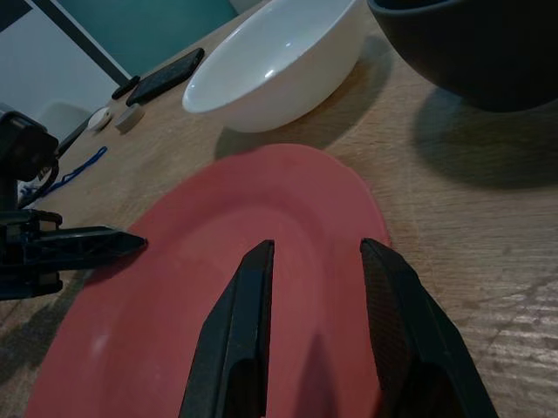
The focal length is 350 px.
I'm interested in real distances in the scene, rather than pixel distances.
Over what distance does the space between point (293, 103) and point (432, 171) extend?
103 millimetres

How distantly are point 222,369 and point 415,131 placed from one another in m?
0.167

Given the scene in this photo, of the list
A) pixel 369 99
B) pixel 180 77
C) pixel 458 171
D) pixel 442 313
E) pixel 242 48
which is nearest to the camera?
pixel 442 313

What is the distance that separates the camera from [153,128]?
1.578ft

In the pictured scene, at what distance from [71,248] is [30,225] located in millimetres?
31

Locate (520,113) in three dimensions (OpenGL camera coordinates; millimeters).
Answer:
(108, 42, -159)

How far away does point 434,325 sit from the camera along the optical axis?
7.0cm

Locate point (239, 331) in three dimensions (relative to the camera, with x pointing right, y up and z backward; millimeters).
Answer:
(-8, -24, -70)

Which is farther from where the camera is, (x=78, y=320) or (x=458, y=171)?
(x=78, y=320)

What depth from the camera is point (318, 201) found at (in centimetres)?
17.1

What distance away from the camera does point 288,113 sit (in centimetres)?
24.0

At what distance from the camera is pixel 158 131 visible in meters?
0.459

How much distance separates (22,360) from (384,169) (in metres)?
0.325

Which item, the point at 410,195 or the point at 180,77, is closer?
the point at 410,195

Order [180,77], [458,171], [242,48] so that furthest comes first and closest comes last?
[180,77], [242,48], [458,171]

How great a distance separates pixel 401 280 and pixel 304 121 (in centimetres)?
20.0

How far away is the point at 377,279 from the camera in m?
0.088

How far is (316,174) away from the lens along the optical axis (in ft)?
0.593

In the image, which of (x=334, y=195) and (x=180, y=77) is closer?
(x=334, y=195)

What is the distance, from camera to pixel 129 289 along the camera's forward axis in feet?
0.794

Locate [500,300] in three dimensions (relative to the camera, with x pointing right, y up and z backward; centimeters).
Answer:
(7.4, -3.1, -12.0)

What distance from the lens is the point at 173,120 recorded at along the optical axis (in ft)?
1.471

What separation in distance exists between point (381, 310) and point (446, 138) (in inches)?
4.86
